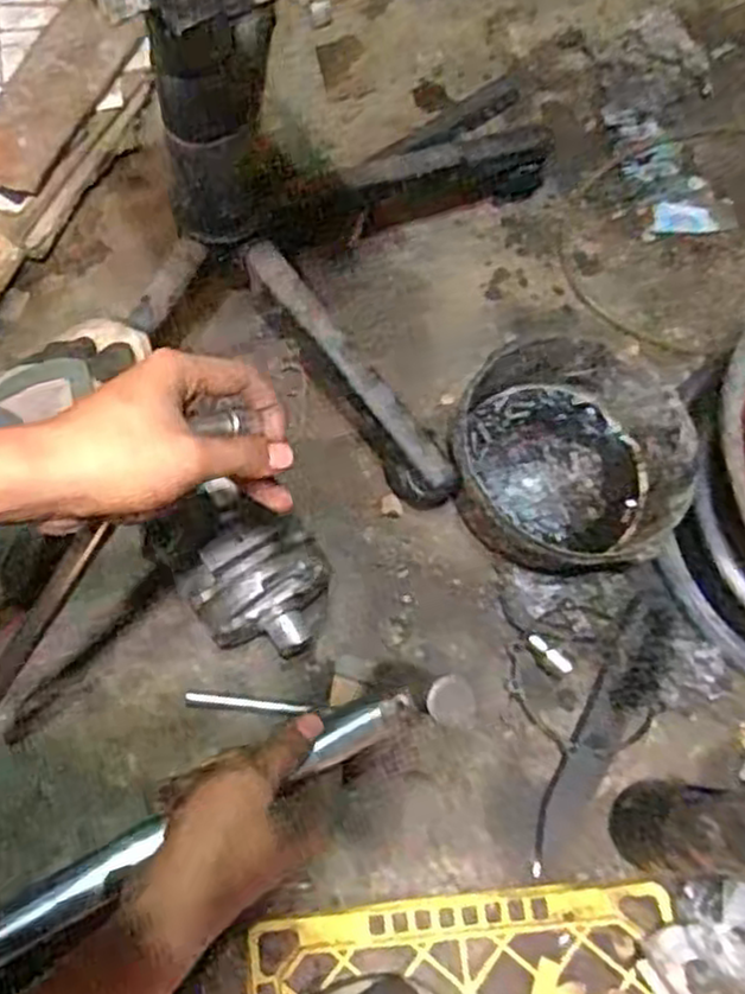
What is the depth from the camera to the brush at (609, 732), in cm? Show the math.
Opposite edges: (664, 592), (542, 877)
Physical span across the view ≈ 24.9 cm
Span in pixels = √((664 - 542)² + (877 - 592)²) = 310 px
Focal length ≈ 860 px
Depth = focal length · physical span / span in pixels = 860 · 24.9 / 310 = 69.1 cm
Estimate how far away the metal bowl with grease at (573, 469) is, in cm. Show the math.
Opposite edges: (449, 448), (699, 448)
Physical span across the view ≈ 21.6 cm
Span in pixels = 699 - 449 = 250 px
Depth = focal length · physical span / span in pixels = 860 · 21.6 / 250 = 74.3 cm
